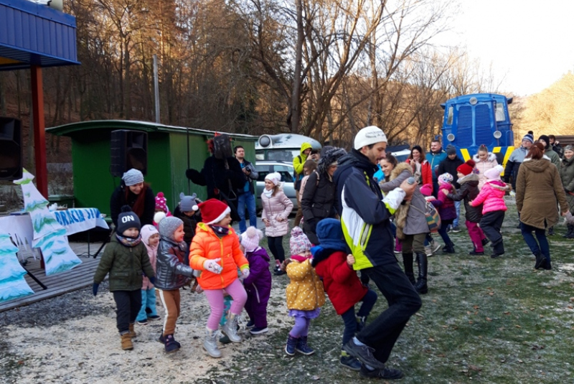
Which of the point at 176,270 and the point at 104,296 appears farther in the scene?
the point at 104,296

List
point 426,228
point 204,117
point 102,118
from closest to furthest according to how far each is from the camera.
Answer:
point 426,228
point 204,117
point 102,118

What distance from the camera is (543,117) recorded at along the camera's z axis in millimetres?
61344

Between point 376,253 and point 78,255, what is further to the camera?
point 78,255

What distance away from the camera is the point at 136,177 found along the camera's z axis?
647 centimetres

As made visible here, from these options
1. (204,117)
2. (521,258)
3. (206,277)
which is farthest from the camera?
(204,117)

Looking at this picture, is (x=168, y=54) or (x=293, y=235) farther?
(x=168, y=54)

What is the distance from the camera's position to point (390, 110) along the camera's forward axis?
2752 cm

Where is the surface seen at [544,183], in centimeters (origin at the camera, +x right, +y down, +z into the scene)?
(381, -13, 773)

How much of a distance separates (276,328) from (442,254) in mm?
4619

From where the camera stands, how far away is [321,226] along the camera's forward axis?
4.49 meters

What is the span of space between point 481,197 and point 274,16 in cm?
1528

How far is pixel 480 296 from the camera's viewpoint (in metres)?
6.66

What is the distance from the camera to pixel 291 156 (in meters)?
19.4

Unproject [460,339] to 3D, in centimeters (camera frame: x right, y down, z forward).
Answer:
(171, 146, 517)

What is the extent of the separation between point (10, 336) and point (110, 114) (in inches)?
1022

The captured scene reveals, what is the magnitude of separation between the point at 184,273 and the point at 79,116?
3047 centimetres

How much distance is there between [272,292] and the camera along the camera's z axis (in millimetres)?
7059

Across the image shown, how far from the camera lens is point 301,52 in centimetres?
2206

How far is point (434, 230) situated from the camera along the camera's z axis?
24.0 ft

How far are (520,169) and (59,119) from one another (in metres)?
27.3

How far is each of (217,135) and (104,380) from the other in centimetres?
419

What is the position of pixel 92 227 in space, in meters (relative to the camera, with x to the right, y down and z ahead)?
(-3.41, 0.62, 9.20)
